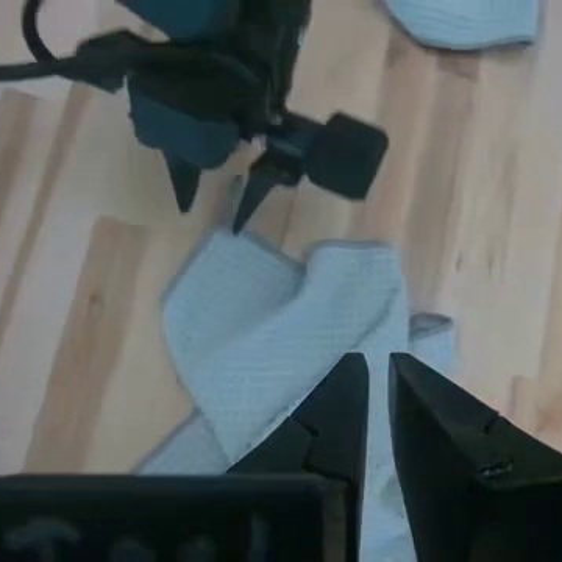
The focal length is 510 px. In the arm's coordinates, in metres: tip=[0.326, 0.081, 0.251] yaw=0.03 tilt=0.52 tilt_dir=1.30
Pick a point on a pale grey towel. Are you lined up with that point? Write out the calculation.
Pale grey towel: at (281, 352)
Spot straight below the gripper: (284, 355)
Offset right in the image ≈ -0.002 m
Offset up in the image ≈ 0.003 m
Image right, in the arm's axes = (cos(yaw), sin(yaw)) = (cos(0.03), sin(0.03)) = (1.000, 0.030)
Image up, in the arm's axes = (-sin(yaw), cos(yaw)) = (-0.030, 1.000)
Move = offset right * image right + offset up * image up = -0.002 * (1.000, 0.030) + 0.003 * (-0.030, 1.000) = (-0.002, 0.003) m
New position = tip + move = (0.326, 0.081) + (-0.002, 0.003) = (0.324, 0.084) m
Distance to move = sqrt((-0.002)^2 + 0.003^2) = 0.004 m
Lined up (within 0.02 m)? 0.004 < 0.02, so yes
